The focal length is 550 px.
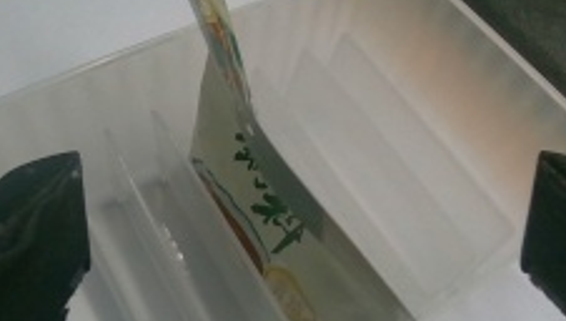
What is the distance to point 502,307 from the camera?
277mm

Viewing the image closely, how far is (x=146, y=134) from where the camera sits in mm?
250

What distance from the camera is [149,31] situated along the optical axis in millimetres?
336

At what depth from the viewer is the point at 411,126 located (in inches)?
10.79

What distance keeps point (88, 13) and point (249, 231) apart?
0.673 feet

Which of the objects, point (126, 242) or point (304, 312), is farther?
point (126, 242)

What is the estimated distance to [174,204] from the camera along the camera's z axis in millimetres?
273

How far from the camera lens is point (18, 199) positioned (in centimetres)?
7.4

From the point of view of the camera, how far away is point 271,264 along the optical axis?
8.11 inches

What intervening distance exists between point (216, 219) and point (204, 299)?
0.185 ft

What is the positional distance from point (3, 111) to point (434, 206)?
7.45 inches

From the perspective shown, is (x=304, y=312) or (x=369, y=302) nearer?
(x=369, y=302)

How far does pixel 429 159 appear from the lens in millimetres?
266

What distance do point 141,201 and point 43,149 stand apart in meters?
0.048

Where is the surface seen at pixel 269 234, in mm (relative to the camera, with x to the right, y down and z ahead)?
(-5, 28, 204)

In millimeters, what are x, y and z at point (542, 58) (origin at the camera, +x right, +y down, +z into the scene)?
(613, -241, 1309)

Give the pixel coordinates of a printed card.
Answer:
[236, 131]

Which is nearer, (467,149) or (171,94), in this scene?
(171,94)

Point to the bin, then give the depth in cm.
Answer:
(482, 63), 25.6 cm
